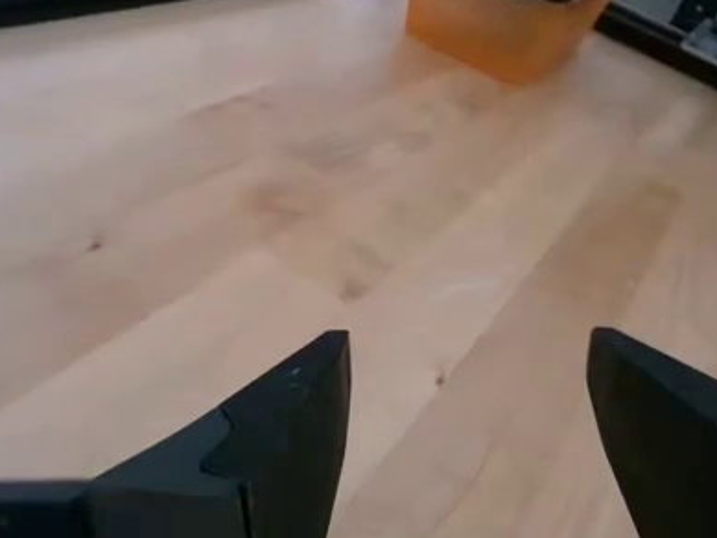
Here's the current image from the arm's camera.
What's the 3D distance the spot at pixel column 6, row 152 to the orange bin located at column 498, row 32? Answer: It comes to 326 mm.
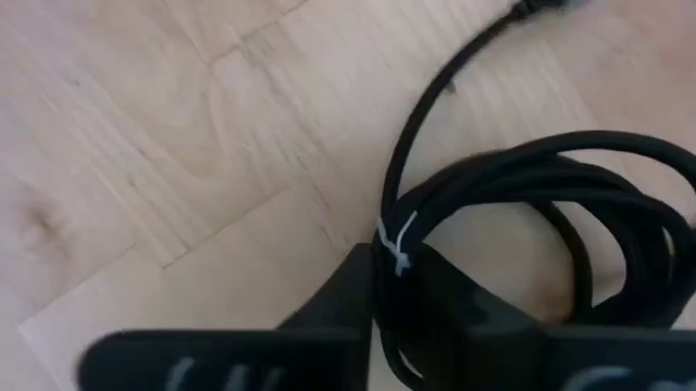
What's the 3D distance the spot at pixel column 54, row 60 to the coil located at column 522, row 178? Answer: It comes to 143 mm.
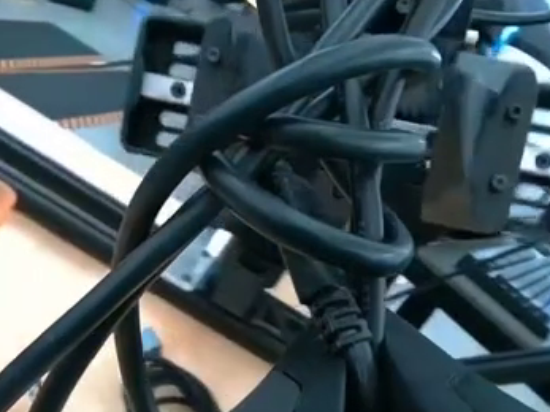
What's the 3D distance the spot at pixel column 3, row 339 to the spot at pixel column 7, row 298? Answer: It comes to 38 mm.
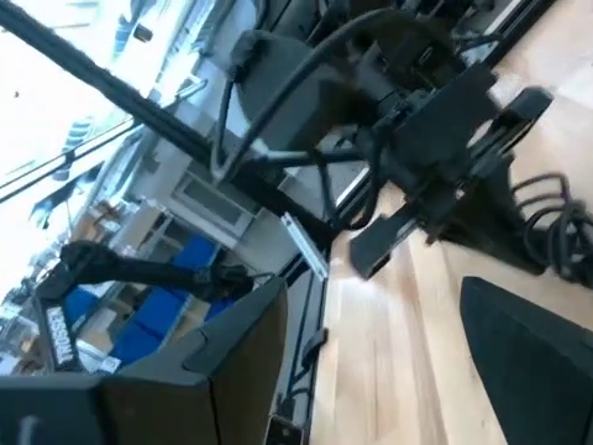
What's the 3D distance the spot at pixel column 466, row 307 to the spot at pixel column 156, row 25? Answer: It comes to 4931 mm.
